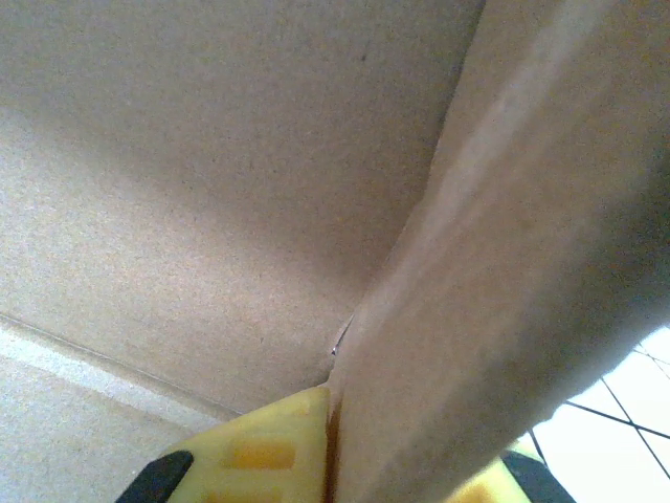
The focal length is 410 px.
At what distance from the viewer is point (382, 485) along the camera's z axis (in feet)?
0.184

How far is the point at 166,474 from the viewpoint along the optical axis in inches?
2.25

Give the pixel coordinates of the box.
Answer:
(209,189)

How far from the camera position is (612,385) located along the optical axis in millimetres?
302

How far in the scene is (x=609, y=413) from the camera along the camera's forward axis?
0.270m

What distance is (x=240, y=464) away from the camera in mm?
65

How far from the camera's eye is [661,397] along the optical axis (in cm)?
31.8

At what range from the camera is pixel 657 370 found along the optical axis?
1.175 ft

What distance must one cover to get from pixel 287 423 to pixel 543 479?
40 millimetres

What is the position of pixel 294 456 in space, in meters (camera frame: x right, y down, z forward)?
(-0.006, 0.031, 0.064)

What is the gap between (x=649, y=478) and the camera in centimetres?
23.2

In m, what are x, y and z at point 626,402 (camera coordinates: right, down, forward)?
(0.207, 0.104, 0.290)

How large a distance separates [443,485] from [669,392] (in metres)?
0.390

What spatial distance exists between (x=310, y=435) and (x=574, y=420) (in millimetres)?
242
